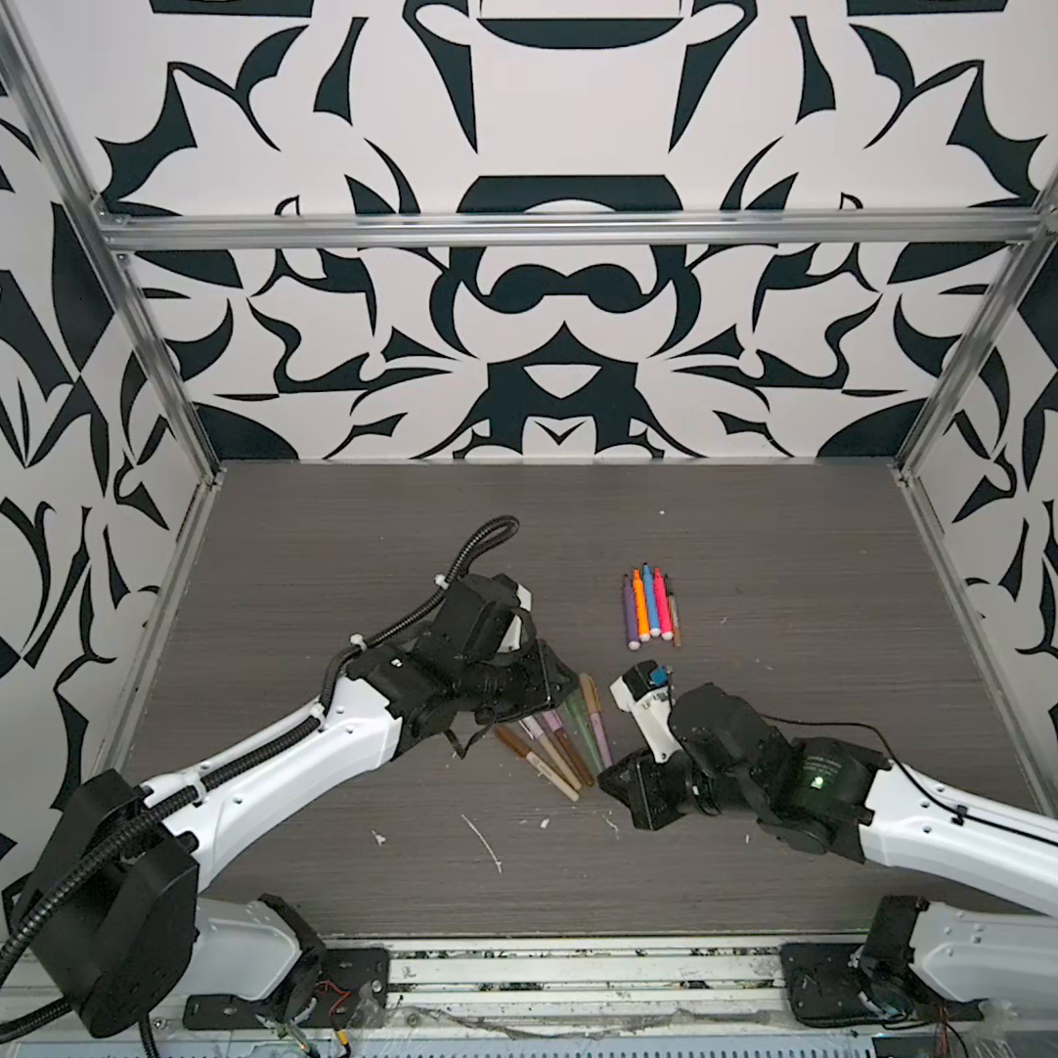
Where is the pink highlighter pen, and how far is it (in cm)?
(665, 631), 101.8 cm
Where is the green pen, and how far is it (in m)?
(681, 590), 1.072 m
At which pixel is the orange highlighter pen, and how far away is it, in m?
(641, 616), 1.029 m
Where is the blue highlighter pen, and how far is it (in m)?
(654, 626), 1.019 m
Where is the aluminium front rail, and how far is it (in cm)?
(431, 987), 76.4 cm
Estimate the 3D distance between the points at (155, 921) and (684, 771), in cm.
43.1
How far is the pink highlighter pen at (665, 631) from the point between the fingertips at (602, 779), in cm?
29.5
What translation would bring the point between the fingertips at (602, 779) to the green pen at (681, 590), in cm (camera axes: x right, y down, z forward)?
14.3, -17.8, 29.7
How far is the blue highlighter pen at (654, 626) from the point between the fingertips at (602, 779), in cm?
29.4
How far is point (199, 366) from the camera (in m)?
1.134
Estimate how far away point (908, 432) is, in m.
1.230
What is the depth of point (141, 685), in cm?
103.5
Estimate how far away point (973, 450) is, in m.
1.115
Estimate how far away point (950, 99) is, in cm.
84.8
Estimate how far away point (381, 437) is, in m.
1.234
